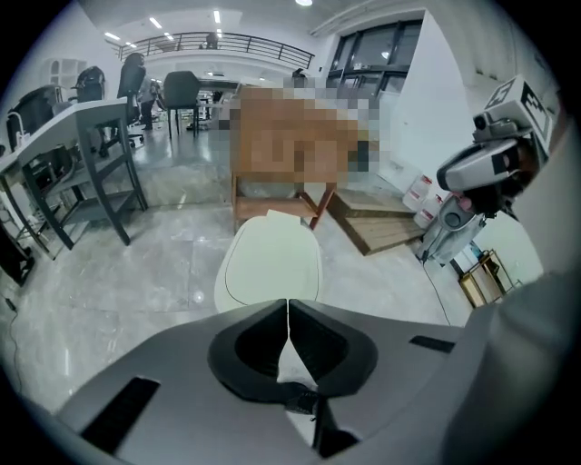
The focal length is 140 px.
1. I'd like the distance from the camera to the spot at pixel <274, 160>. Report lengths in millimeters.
about 553 mm
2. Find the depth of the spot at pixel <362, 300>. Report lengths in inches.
about 27.4 in
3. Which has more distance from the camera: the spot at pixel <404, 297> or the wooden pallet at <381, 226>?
the wooden pallet at <381, 226>
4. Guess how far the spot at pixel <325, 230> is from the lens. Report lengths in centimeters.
about 106.9 cm
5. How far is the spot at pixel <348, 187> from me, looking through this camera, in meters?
about 1.353 m
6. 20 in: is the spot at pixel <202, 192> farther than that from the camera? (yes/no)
yes
